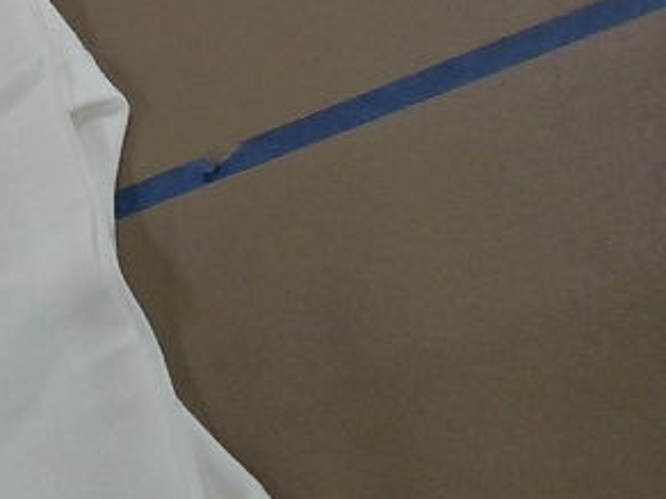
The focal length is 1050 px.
[request] How far is it from pixel (279, 363) over to pixel (217, 397)? I need it in centimetres. Roughly is fine.
[reply] 2cm
[request] How far is pixel (441, 292) from where the picture was taken?
a: 28cm
b: 14cm
[reply] a
[request] From the camera, how far is pixel (279, 363)?
a: 29cm
b: 57cm
[reply] a
